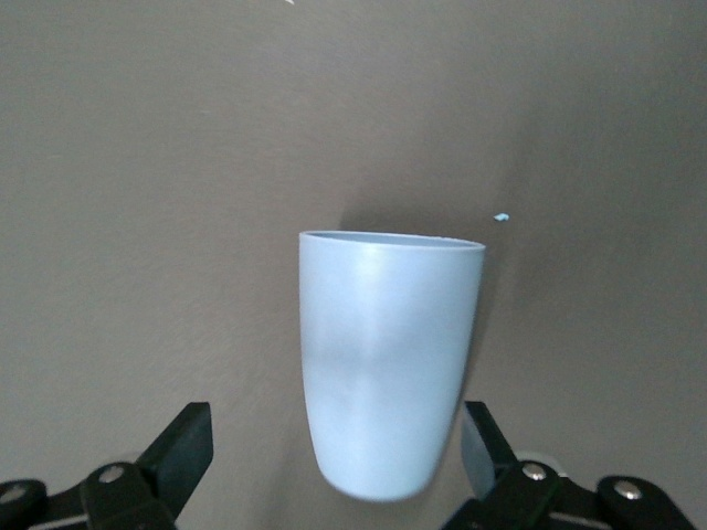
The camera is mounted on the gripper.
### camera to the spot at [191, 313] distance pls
The spot at [191, 313] sits about 229 mm away.

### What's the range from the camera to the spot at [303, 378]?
It's 221 mm away.

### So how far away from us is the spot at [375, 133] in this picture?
The camera is 227 mm from the spot at [375, 133].

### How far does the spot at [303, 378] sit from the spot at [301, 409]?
Close to 21 mm.

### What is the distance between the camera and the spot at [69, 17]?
Maybe 231 mm.

